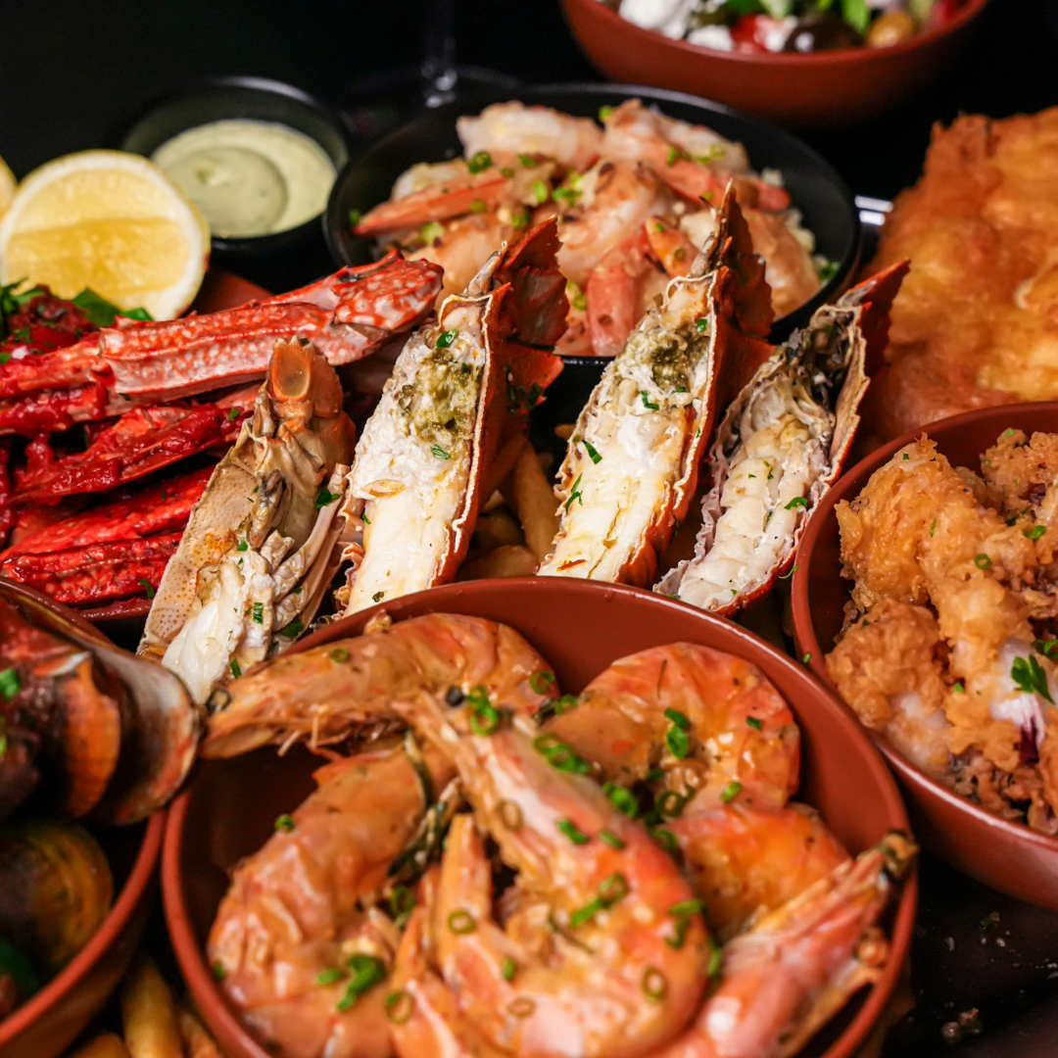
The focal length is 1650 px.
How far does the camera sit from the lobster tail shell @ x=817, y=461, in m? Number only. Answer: 0.497
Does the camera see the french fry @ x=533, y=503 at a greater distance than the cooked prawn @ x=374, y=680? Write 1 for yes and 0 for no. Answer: 1
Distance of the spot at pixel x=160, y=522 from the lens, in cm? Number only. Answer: 50.0
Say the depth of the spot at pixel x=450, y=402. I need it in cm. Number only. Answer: 48.5
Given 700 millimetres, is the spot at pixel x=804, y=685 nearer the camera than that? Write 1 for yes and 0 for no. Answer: 1
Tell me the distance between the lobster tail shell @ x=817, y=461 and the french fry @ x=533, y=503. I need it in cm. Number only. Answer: 8.7
